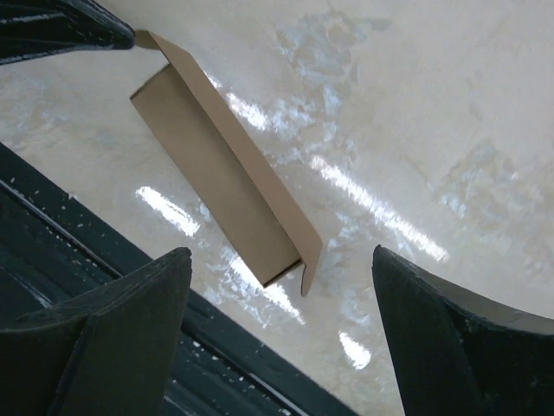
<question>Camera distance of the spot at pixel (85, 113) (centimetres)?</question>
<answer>35.6 cm.</answer>
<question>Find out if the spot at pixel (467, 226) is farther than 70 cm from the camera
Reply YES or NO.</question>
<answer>NO.</answer>
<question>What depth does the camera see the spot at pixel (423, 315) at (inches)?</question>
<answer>3.8 in.</answer>
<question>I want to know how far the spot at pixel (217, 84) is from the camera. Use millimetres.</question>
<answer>349 mm.</answer>
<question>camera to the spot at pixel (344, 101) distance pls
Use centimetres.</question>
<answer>34.3 cm.</answer>
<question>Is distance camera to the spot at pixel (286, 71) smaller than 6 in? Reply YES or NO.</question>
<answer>NO.</answer>
